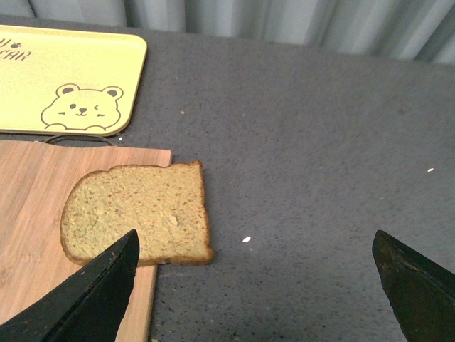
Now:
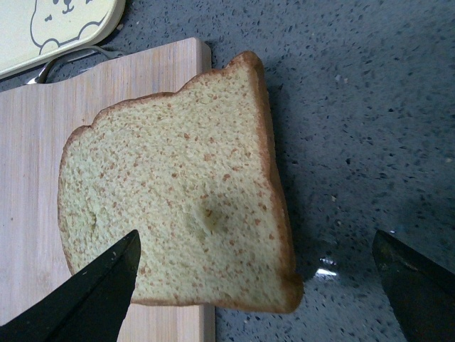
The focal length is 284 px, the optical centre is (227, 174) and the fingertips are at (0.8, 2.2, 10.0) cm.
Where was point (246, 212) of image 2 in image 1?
[192, 218]
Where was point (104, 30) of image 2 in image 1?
[112, 132]
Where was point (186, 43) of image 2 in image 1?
[165, 151]
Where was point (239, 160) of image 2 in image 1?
[191, 197]
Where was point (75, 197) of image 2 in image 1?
[82, 205]
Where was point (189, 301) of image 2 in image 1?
[158, 257]
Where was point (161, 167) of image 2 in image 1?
[152, 195]
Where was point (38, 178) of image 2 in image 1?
[25, 198]
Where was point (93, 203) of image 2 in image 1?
[98, 209]
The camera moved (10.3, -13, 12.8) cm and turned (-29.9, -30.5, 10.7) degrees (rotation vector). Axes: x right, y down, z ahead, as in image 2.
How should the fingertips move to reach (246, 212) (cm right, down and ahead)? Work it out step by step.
In image 1: (192, 218)
Lens distortion: small
Corrected for the turn = (192, 218) rotated by (29.9, 30.5, -10.7) degrees = (351, 49)
Parallax in y = 49 - 212 = -163 px
Pixels from centre = 49 - 174 = -125 px
Depth = (focal length × move down - pixels from centre × move ahead) / parallax = (284 × (-13) - (-125) × 12.8) / (-163) = (-3692 - (-1600)) / (-163) = -2092 / (-163) = 12.8 cm
Right of the camera = (x - centre x) × depth / focal length = (246 - 227) × 12.8 / 284 = 0.9 cm
Down from the camera = (y - centre y) × depth / focal length = (212 - 174) × 12.8 / 284 = 1.7 cm
Offset = (right, down, depth) - fingertips = (0.9, 1.7, 12.8) - (0.8, 2.2, 10.0) = (0.1, -0.5, 2.8) cm
Would closing now pinch that exact spot? no
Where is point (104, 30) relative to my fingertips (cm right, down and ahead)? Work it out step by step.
In image 1: (112, 132)
Lens distortion: small
Corrected for the turn = (112, 132) rotated by (29.9, 30.5, -10.7) degrees = (242, -28)
Parallax in x = 242 - 104 = 138 px
Pixels from centre = 242 - 227 = 15 px
Depth = (focal length × move right - pixels from centre × move ahead) / parallax = (284 × 10.3 - 15 × 12.8) / 138 = (2925.2 - 192) / 138 = 2733.2 / 138 = 19.8 cm
Right of the camera ≈ -8.8 cm
Down from the camera ≈ -10.0 cm
Offset = (right, down, depth) - fingertips = (-8.8, -10.0, 19.8) - (0.8, 2.2, 10.0) = (-9.6, -12.2, 9.8) cm
Would closing now pinch that exact spot? no
